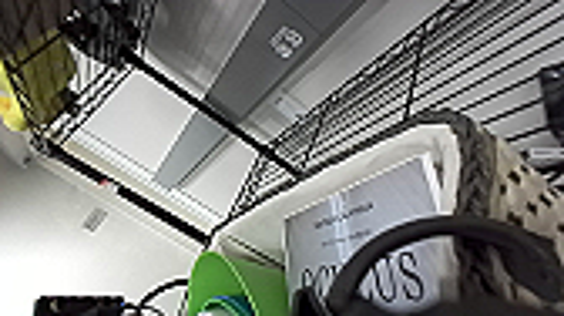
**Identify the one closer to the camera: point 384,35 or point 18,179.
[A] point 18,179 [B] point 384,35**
B

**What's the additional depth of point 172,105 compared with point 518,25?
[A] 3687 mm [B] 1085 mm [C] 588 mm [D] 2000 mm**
C

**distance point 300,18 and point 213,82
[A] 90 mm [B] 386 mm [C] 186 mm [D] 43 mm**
B

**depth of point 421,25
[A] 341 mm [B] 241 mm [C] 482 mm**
C

